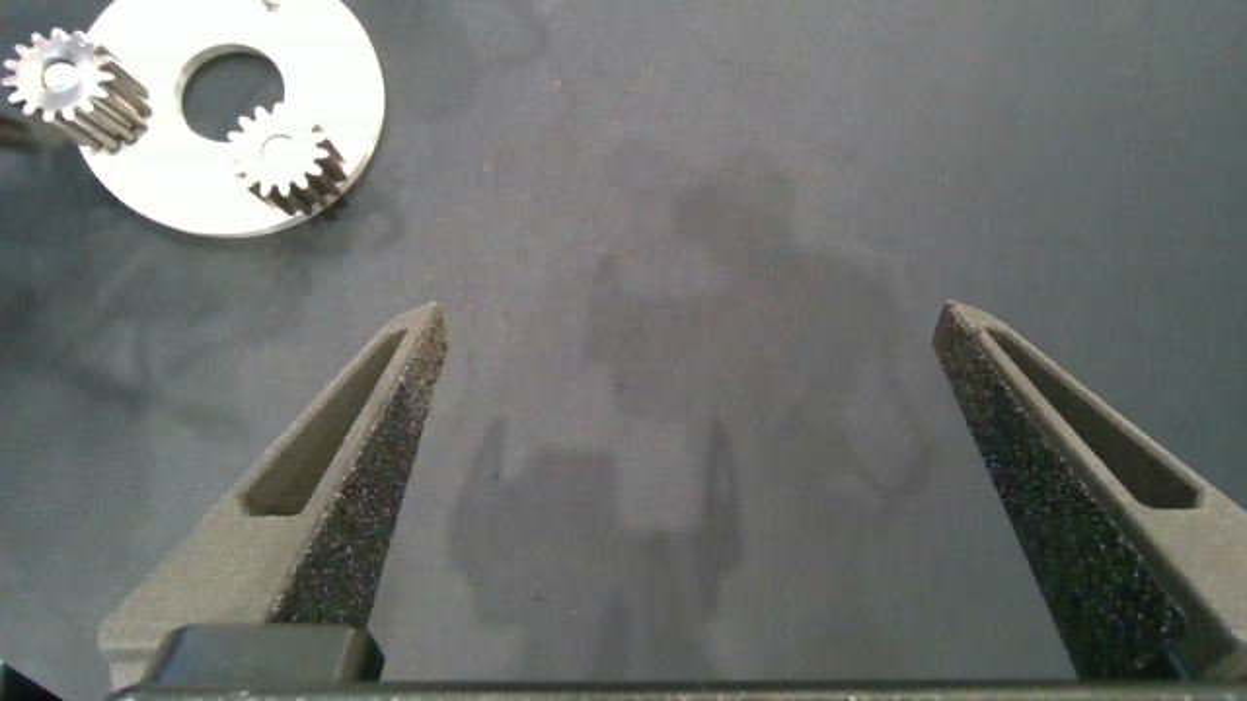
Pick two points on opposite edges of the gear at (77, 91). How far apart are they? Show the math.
True span ~ 4.0 cm
Opposite edges: (53, 126), (107, 49)
Span in the image = sqrt((107 - 53)**2 + (126 - 49)**2) = 94 px
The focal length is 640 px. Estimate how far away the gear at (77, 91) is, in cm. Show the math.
Depth = focal length * true span / span in the image = 640 * 4.0 / 94 = 27.2 cm
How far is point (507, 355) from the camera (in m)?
0.297
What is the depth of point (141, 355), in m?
0.281
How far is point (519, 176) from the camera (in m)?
0.311
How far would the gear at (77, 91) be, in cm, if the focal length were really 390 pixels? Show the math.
Depth = focal length * true span / span in the image = 390 * 4.0 / 94 = 16.6 cm
